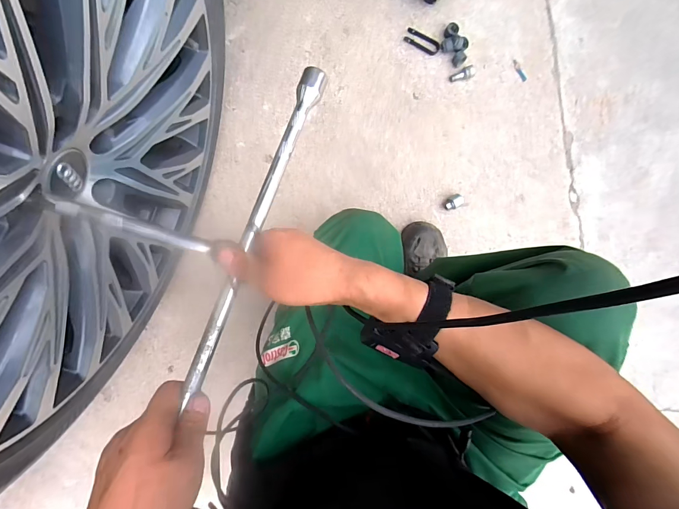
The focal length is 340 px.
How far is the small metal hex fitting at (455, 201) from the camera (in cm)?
75.5
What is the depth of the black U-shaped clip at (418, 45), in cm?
71.4
